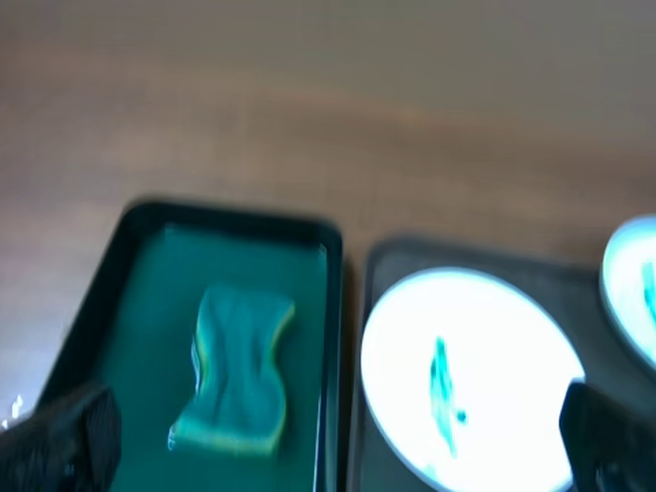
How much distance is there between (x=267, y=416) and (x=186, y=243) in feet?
0.592

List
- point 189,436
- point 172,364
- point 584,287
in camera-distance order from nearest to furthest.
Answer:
point 189,436 → point 172,364 → point 584,287

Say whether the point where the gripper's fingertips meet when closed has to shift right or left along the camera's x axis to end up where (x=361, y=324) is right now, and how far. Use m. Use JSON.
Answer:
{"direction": "right", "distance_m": 0.026}

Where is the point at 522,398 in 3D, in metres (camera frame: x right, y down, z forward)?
(0.157, 0.123, 0.351)

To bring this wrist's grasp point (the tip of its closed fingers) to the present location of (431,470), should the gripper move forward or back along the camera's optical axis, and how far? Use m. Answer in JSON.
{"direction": "forward", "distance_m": 0.211}

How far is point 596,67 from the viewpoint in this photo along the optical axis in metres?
0.538

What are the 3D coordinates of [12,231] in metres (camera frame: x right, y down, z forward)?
(-0.274, -0.012, 0.391)

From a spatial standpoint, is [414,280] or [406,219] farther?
[406,219]

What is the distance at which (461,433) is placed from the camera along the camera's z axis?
0.328 m

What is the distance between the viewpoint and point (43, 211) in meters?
0.409

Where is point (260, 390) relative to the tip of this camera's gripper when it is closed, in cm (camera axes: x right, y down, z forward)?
(-4.8, 6.4, 20.8)

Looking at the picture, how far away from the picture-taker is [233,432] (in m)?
0.283

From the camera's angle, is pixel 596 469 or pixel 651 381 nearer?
pixel 596 469

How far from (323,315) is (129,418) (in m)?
0.161

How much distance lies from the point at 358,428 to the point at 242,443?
8.5 centimetres

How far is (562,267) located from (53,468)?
0.460 metres

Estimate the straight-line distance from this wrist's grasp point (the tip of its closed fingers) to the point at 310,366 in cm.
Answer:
25.9

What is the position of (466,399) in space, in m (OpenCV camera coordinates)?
(0.110, 0.121, 0.345)

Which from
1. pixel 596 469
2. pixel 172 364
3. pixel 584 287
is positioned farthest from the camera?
pixel 584 287

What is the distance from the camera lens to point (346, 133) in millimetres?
545

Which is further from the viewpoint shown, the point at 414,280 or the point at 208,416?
the point at 414,280

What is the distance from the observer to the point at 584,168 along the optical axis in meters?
0.571

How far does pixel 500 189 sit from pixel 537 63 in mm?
170

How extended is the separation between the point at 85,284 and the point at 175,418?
5.55 inches

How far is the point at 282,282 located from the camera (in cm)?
39.1

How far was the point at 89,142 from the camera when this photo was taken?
47.5 cm

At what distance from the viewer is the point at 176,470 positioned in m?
0.289
